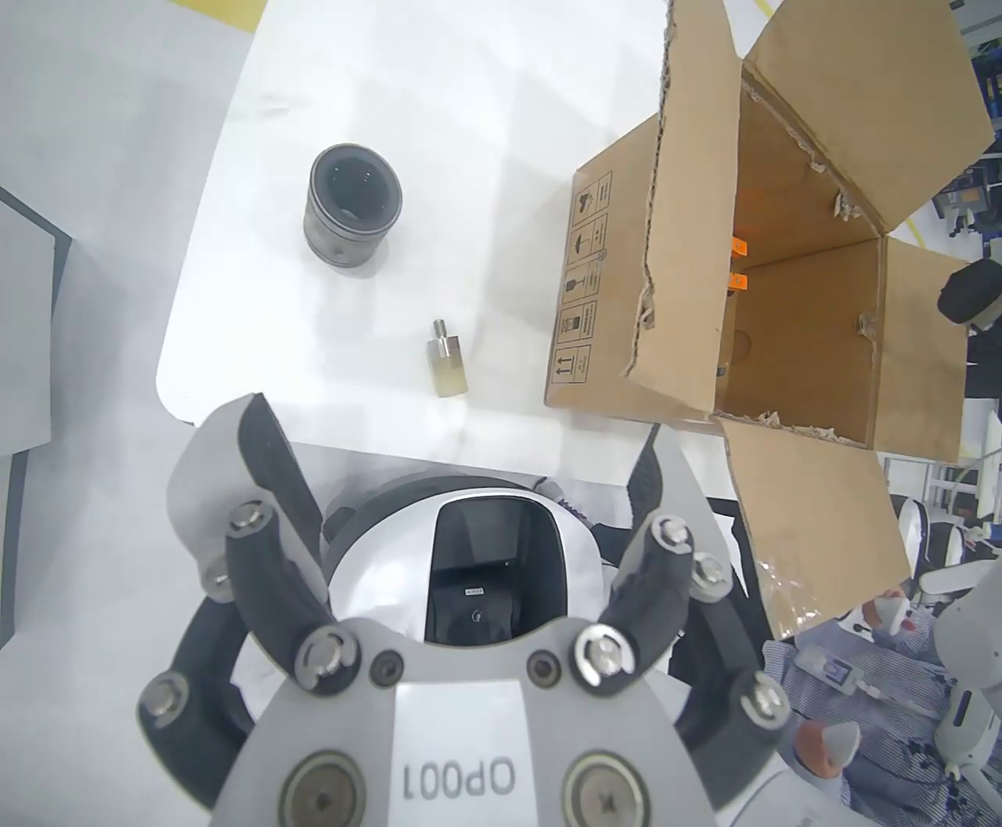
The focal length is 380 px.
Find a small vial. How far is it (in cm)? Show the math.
Pixel: (446, 363)
Endpoints: (437, 319), (451, 396)
Apparent size = √((451 - 437)² + (396 - 319)²) = 78 px
Real size ≈ 6.2 cm
Depth = focal length · real size / apparent size = 380 · 6.2 / 78 = 30.2 cm
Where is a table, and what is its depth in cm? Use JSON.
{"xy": [470, 117], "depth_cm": 31.2}
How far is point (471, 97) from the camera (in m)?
0.312
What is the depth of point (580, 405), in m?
0.313
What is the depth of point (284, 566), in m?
0.073
